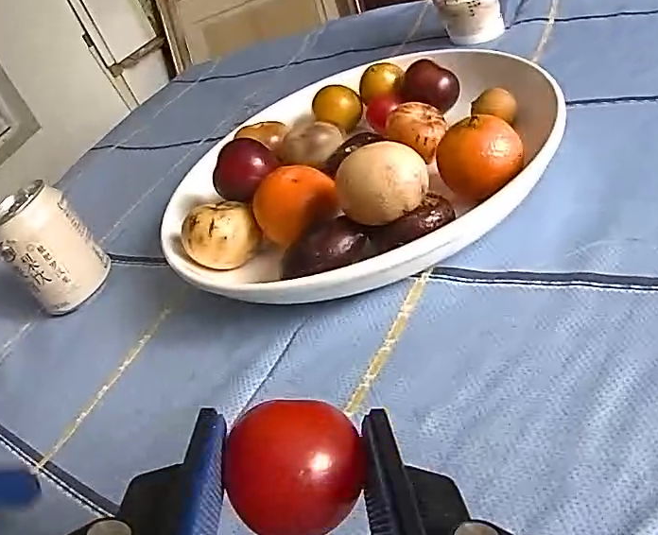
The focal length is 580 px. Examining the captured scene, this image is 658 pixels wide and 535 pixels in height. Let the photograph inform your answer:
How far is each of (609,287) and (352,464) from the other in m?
0.170

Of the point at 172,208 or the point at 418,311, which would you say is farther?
the point at 172,208

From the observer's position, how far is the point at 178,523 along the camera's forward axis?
82 millimetres

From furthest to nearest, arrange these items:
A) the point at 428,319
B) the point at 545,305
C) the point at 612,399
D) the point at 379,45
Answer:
the point at 379,45 > the point at 428,319 > the point at 545,305 > the point at 612,399

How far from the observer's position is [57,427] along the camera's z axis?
309 mm

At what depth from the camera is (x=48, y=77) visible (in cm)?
141.9

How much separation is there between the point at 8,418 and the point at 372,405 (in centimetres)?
25.4

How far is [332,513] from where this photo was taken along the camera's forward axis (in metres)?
0.109

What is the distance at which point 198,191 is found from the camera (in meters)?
0.401

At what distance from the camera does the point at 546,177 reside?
0.304 m

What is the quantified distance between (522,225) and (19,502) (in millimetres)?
270

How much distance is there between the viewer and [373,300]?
0.284 meters

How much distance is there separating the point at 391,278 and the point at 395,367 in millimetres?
40

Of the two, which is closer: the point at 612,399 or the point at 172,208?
the point at 612,399

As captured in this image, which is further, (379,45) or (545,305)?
(379,45)

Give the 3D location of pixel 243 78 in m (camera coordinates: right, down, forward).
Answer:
(-0.102, -0.229, 0.676)

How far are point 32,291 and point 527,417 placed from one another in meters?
0.354

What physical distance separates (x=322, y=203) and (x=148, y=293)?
149mm

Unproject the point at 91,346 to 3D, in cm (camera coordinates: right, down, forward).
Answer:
(-15.7, 5.2, 36.2)

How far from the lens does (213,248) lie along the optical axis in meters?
0.314

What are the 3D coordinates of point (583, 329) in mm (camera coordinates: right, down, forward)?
(105, 25, 222)

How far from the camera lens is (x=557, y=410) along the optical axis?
0.200 metres

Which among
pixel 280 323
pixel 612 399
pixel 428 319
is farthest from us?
pixel 280 323
